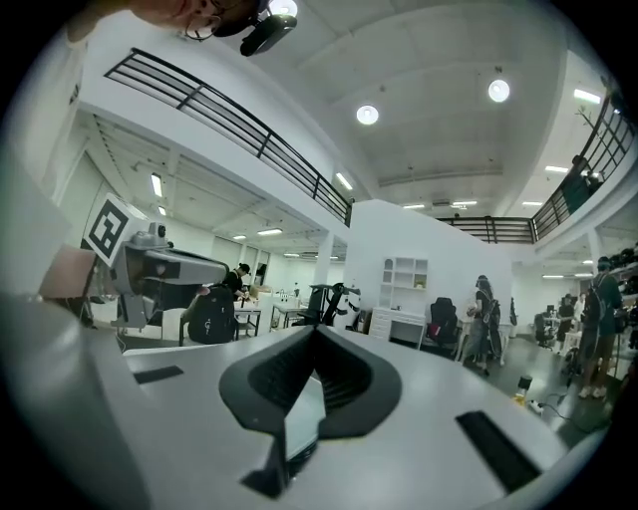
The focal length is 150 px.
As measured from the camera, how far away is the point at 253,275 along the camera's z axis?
7.154m

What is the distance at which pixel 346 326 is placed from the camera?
309.0 centimetres

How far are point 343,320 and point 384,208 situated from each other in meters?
3.163

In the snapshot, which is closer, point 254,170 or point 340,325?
point 254,170

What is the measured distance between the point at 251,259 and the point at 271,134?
5.843 m

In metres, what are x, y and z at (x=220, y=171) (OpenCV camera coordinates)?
(-1.508, -1.234, 1.881)

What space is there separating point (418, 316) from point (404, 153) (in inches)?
231.21

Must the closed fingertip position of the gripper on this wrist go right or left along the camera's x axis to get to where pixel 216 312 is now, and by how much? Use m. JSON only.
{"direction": "left", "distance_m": 0.781}

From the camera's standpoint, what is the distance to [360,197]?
766.6 centimetres

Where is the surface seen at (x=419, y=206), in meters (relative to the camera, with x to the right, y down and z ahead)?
(5.410, -2.584, 7.318)

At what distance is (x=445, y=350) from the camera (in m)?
2.324

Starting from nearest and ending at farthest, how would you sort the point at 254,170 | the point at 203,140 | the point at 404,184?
the point at 203,140 < the point at 254,170 < the point at 404,184

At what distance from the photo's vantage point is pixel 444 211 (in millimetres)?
7020

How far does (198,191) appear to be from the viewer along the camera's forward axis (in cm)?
293.8

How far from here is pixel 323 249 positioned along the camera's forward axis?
379.9cm

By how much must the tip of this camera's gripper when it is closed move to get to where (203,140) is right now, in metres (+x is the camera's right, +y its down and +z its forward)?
(-1.604, -1.606, 1.378)

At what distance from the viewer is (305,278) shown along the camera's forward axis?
25.020ft

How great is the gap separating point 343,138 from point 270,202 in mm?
3580

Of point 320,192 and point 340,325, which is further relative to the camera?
point 320,192

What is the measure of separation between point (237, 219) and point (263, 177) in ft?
8.346

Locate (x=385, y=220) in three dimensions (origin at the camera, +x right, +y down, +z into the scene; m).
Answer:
(1.762, -0.902, 3.924)

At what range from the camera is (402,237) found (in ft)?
11.639

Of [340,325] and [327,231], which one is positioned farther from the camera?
[327,231]

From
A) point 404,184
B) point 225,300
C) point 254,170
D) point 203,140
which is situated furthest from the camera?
point 404,184

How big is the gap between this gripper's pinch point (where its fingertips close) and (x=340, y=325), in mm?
3121

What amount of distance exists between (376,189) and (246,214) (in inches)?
235.85

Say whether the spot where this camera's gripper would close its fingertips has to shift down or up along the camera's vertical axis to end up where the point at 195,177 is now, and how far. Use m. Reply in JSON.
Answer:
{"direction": "up", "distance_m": 1.577}
